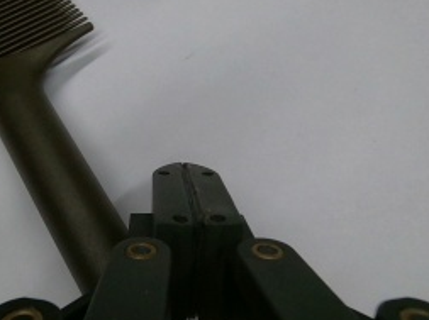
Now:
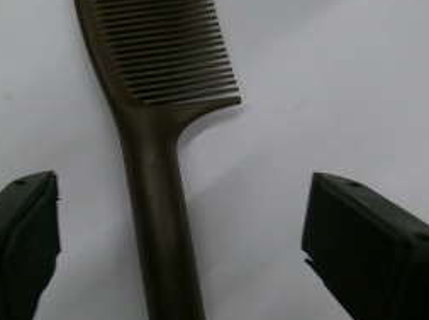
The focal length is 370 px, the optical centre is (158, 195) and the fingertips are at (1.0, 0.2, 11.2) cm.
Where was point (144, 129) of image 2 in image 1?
[3, 83]
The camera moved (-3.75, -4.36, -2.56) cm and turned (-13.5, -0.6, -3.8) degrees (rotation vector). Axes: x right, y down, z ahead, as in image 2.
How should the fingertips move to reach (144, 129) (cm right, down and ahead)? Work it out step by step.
In image 1: (3, 83)
Lens distortion: small
Corrected for the turn = (3, 83) rotated by (13.5, 0.6, 3.8) degrees = (2, -32)
Disparity in y = -32 - 129 = -161 px
Pixels from centre = -32 - 195 = -227 px
Depth = (focal length * move down - pixels from centre * move ahead) / disparity = (370 * (-4.36) - (-227) * (-2.56)) / (-161) = (-1613.2 - 581.12) / (-161) = -2194.32 / (-161) = 13.6 cm
Right of the camera = (x - centre x) * depth / focal length = (144 - 158) * 13.6 / 370 = -0.5 cm
Down from the camera = (y - centre y) * depth / focal length = (129 - 195) * 13.6 / 370 = -2.4 cm
Offset = (right, down, depth) - fingertips = (-0.5, -2.4, 13.6) - (1.0, 0.2, 11.2) = (-1.5, -2.6, 2.4) cm
If I closed now, would that point be between the fingertips? no
